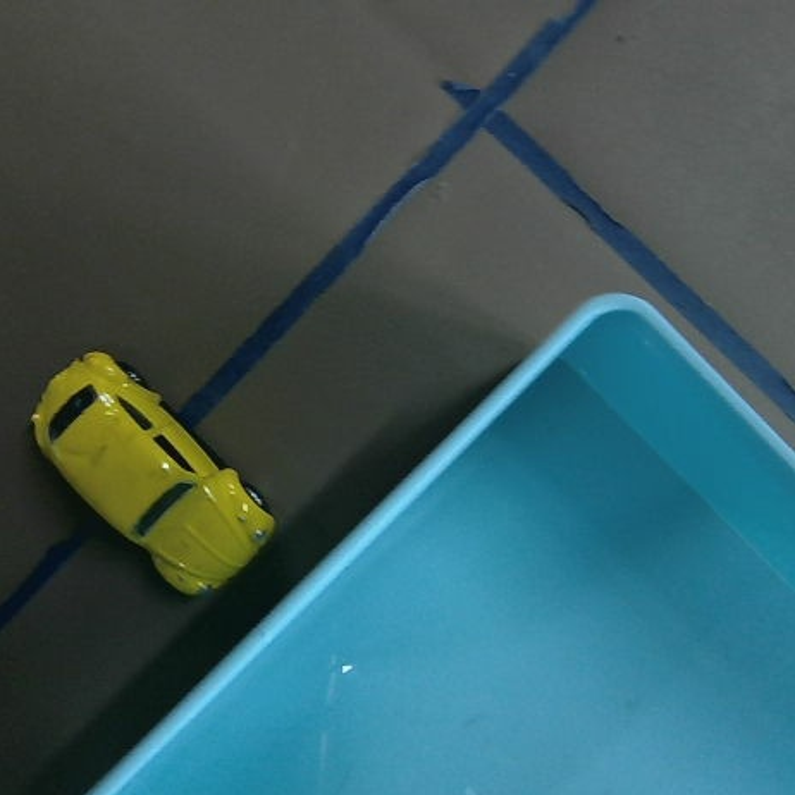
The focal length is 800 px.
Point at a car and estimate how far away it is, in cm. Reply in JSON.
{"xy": [117, 443], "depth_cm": 29.4}
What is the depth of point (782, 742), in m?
0.32
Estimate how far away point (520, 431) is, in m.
0.33
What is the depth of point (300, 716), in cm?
33.2
